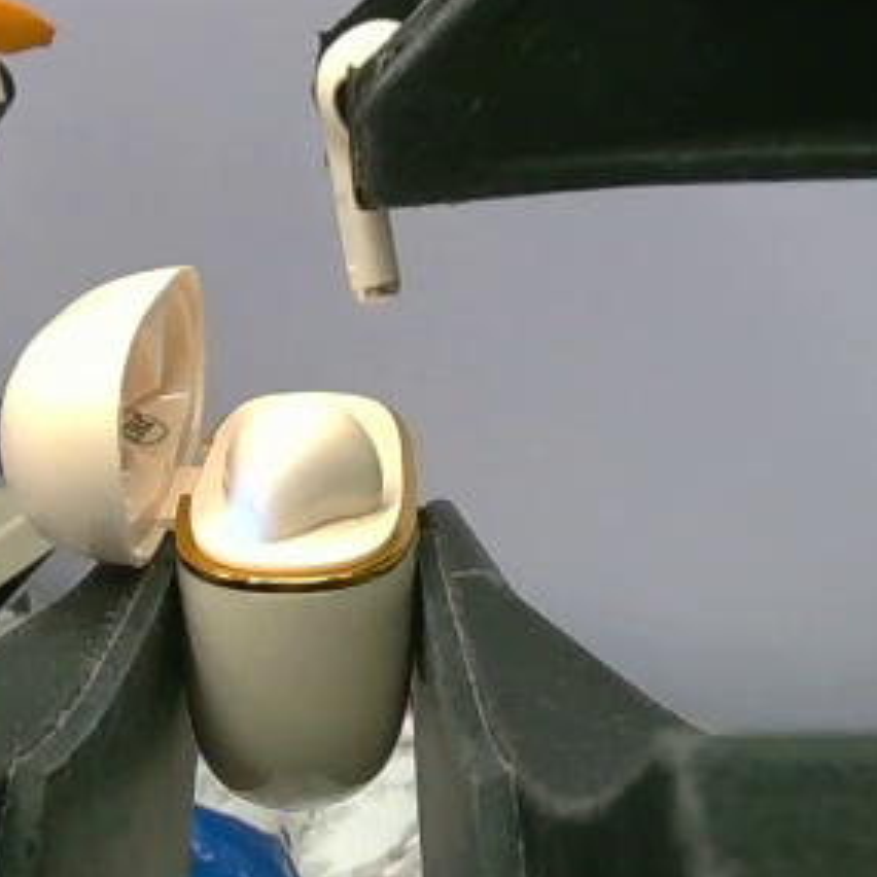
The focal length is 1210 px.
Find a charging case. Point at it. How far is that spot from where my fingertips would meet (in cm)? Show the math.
Where the fingertips would meet: pixel (308, 532), depth ~ 14.9 cm
Charging case: pixel (301, 612), depth ~ 10.3 cm
Ahead = object depth - fingertip depth = 10.3 - 14.9 = -4.6 cm
Right of the fingertips ~ 0.1 cm
Down from the fingertips ~ 0.1 cm
Total distance = sqrt(ahead**2 + right**2 + down**2) = sqrt((-4.6)**2 + 0.1**2 + 0.1**2) = 4.6 cm
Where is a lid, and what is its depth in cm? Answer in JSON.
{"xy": [100, 402], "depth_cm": 10.2}
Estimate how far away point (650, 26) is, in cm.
12.4
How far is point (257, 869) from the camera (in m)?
0.592
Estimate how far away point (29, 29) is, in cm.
51.1
